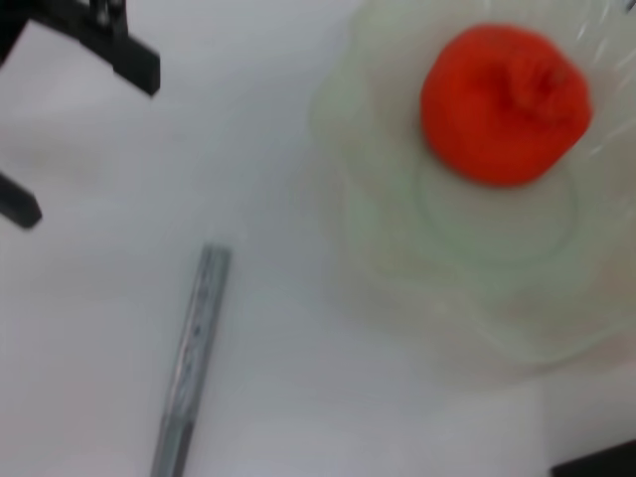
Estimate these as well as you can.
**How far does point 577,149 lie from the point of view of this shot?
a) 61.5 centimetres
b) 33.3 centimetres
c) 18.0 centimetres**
b

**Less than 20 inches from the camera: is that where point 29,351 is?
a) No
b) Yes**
b

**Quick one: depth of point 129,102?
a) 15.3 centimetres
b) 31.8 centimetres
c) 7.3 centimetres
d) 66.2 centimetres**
b

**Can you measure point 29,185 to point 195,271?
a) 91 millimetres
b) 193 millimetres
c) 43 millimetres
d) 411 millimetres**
a

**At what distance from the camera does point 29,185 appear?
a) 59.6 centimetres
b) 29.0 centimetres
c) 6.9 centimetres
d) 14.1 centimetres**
b

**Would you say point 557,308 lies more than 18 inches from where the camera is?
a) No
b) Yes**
a

